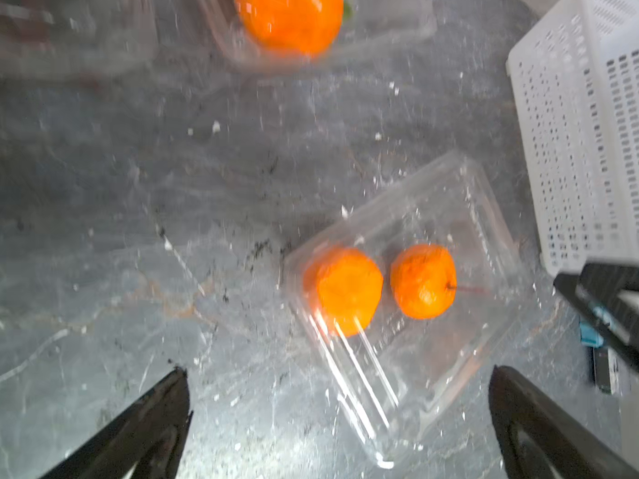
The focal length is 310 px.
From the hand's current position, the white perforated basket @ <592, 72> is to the right.
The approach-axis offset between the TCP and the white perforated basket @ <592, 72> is 26.4 cm.
